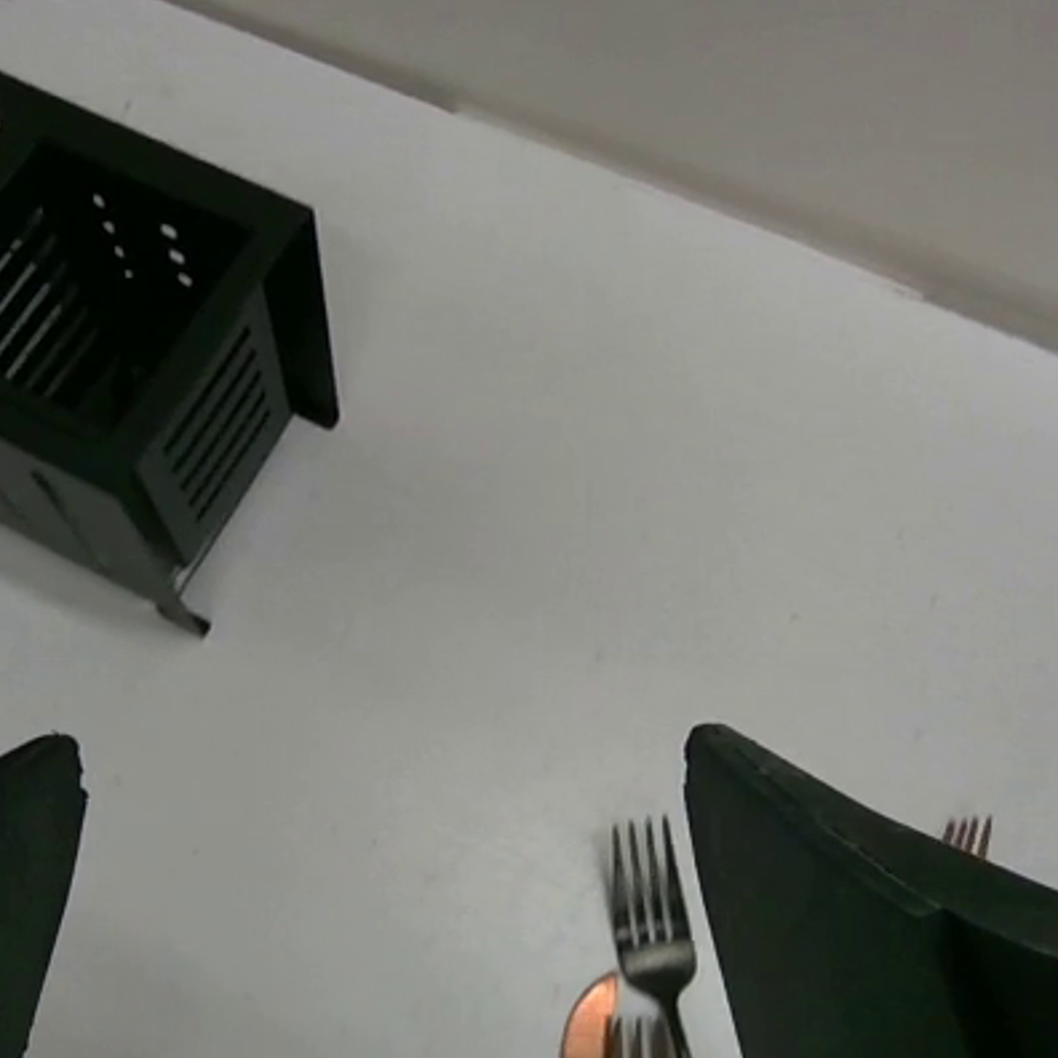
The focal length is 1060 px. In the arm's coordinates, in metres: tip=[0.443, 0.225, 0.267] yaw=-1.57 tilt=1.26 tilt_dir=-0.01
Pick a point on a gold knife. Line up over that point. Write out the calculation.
Gold knife: at (589, 1021)
Where the gripper would land: (400, 924)
Gap right in the image ≈ 0.064 m
Gap up in the image ≈ -0.033 m
Image right, in the arm's axes = (cos(yaw), sin(yaw)) = (cos(-1.57), sin(-1.57)) = (0.001, -1.000)
Image up, in the arm's axes = (-sin(yaw), cos(yaw)) = (1.000, 0.001)
Move = gap right × image right + gap up × image up = 0.064 × (0.001, -1.000) + (-0.033) × (1.000, 0.001) = (-0.033, -0.064) m
New position = tip + move = (0.443, 0.225) + (-0.033, -0.064) = (0.410, 0.161) m
Length of the move = √((-0.033)² + (-0.064)²) = 0.072 m
Already lined up (within 0.02 m)? 0.072 ≥ 0.02, so no
